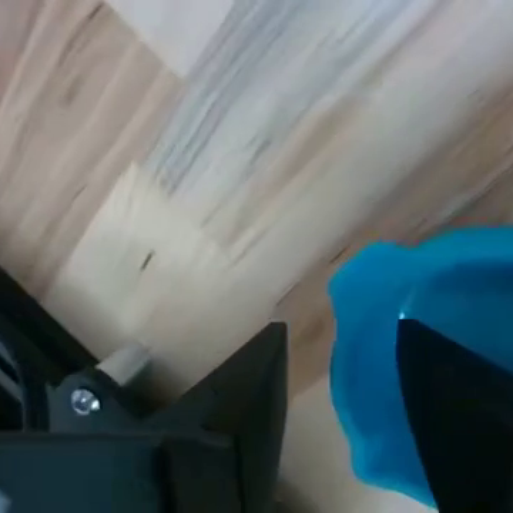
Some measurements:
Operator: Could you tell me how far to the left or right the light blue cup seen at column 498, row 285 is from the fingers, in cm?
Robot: Right by 4.1 centimeters
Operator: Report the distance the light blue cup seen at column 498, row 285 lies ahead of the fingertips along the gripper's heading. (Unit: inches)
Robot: 0.5 inches
